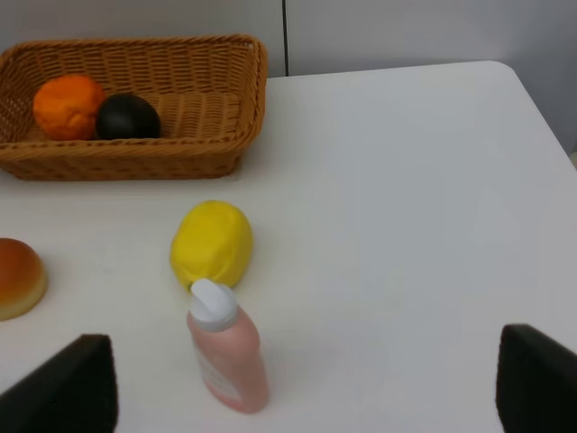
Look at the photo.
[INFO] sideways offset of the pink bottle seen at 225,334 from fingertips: left: 3.6 cm
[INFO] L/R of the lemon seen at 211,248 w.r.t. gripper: left
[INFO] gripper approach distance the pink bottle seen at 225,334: 18.0 cm
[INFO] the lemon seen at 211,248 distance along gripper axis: 29.5 cm
